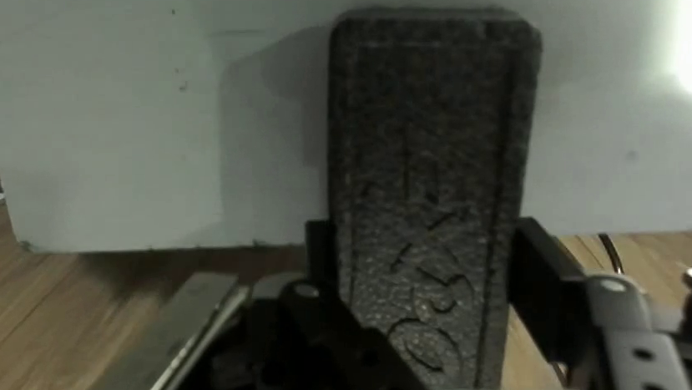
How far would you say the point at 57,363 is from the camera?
0.621 metres

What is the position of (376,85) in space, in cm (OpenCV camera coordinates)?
(0.7, -2.7, 15.1)

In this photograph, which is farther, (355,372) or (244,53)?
(244,53)

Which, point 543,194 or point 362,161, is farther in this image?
point 543,194

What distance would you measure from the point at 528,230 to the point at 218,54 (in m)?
0.103

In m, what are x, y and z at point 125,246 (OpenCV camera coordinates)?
(-0.076, 0.018, 0.207)

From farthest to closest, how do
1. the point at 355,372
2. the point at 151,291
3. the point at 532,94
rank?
the point at 151,291
the point at 532,94
the point at 355,372

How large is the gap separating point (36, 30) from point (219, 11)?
58 millimetres

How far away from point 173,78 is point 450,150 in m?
0.089

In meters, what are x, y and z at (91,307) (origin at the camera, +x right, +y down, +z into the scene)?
(-0.313, 0.139, 0.740)

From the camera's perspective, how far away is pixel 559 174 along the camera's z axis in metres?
0.191

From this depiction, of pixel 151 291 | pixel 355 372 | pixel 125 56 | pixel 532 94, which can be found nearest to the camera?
pixel 355 372

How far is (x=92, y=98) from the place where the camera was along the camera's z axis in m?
0.191

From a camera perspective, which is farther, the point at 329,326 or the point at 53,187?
the point at 53,187

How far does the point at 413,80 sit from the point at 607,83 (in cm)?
6.7

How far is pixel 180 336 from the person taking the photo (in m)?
0.105

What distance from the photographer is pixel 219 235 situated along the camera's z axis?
20.4 centimetres

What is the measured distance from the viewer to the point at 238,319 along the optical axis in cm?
11.4

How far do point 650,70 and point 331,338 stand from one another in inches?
5.24

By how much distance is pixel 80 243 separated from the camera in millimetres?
208

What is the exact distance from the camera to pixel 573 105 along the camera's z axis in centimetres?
18.3

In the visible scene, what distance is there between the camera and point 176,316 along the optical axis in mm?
111

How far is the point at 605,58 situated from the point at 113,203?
16.0 cm
